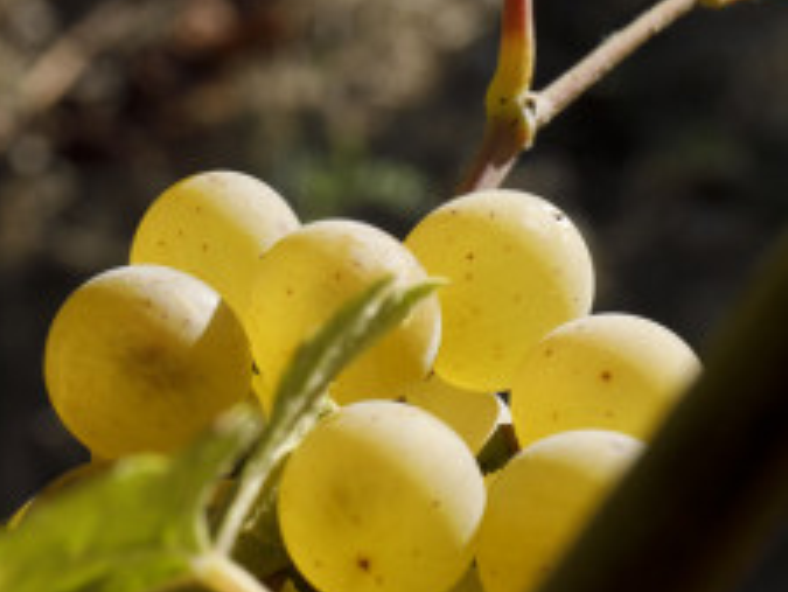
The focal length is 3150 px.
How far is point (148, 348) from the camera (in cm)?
22.2
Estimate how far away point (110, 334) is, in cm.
22.4
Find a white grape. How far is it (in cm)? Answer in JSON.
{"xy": [379, 506], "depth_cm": 20.5}
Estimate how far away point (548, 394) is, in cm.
22.6
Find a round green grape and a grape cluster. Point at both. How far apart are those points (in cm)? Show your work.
Round green grape: at (145, 362), depth ≈ 22.2 cm
Grape cluster: at (397, 418), depth ≈ 21.4 cm
Difference in the image plane ≈ 1.8 cm
Depth difference = 22.2 - 21.4 = 0.8 cm
Distance = √(difference in the image plane² + depth difference²) = √(1.8² + 0.8²) = 2.0 cm
